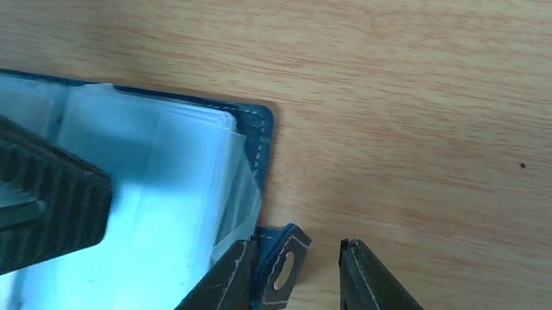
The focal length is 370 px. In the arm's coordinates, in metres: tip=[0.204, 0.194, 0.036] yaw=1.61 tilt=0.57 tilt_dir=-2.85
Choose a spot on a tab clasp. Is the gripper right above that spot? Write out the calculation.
Tab clasp: pixel (281, 267)
Spot straight below the gripper: (310, 241)
Gap right in the image ~ -0.007 m
Gap up in the image ~ -0.005 m
Image right, in the arm's axes = (cos(yaw), sin(yaw)) = (cos(1.61), sin(1.61)) = (-0.039, 0.999)
Image up, in the arm's axes = (-sin(yaw), cos(yaw)) = (-0.999, -0.039)
Move = gap right * image right + gap up * image up = -0.007 * (-0.039, 0.999) + (-0.005) * (-0.999, -0.039) = (0.005, -0.007) m
Goal = tip + move = (0.204, 0.194) + (0.005, -0.007) = (0.209, 0.187) m
Distance to move = sqrt(0.005**2 + (-0.007)**2) = 0.009 m
Lined up (within 0.02 m)? 0.009 < 0.02, so yes
